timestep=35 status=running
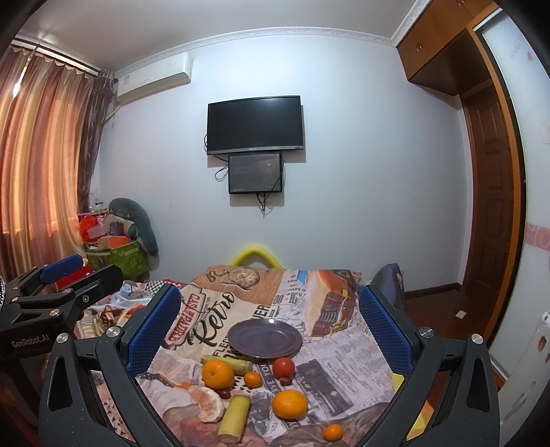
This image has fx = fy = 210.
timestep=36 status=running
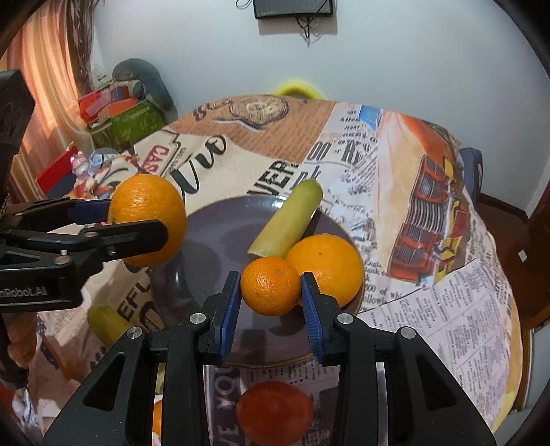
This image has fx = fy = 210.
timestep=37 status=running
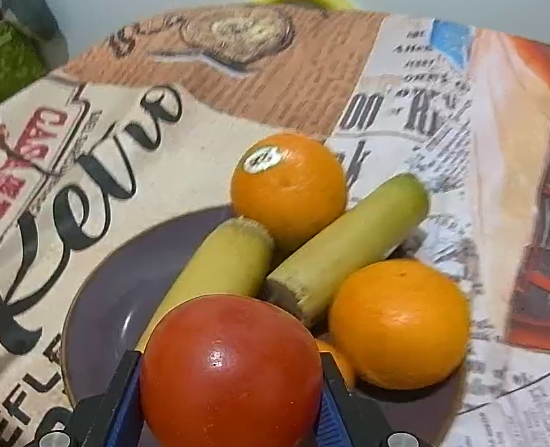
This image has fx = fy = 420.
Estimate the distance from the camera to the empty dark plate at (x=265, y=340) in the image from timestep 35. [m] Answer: 0.51 m
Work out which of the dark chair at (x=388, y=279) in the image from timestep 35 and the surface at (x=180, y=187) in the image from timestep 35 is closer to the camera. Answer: the dark chair at (x=388, y=279) in the image from timestep 35
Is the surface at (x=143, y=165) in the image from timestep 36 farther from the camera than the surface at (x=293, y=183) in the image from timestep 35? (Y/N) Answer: N
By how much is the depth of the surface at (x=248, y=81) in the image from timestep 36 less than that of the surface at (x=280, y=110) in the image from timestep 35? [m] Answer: 0.38 m
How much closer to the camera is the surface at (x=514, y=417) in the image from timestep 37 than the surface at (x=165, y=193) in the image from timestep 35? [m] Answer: 1.49 m
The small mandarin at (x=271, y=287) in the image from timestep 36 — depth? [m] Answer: 0.10 m
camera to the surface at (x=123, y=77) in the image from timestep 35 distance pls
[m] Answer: 1.38 m
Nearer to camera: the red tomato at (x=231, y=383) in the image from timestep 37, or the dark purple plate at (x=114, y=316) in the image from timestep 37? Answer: the red tomato
